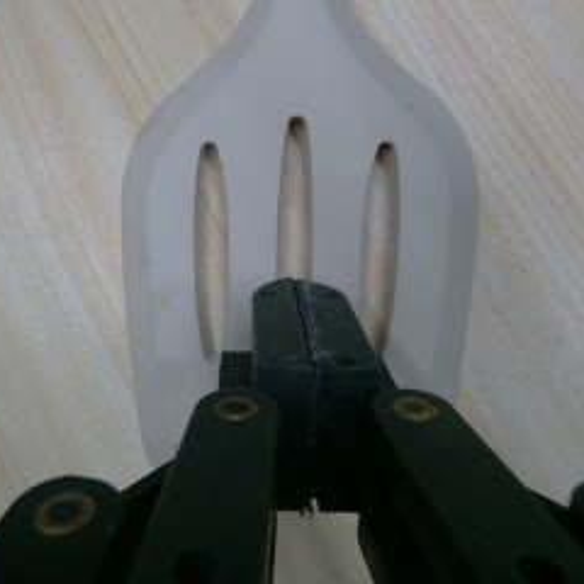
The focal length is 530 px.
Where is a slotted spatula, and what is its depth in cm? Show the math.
Pixel: (300, 79)
Edge pixels: (125, 235), (475, 222)
Apparent size = sqrt((475 - 125)^2 + (235 - 222)^2) = 350 px
Actual size ≈ 7.7 cm
Distance from the camera = focal length * actual size / apparent size = 530 * 7.7 / 350 = 11.7 cm
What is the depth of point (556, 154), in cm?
11.4
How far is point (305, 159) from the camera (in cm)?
11.8
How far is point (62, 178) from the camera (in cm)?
12.3
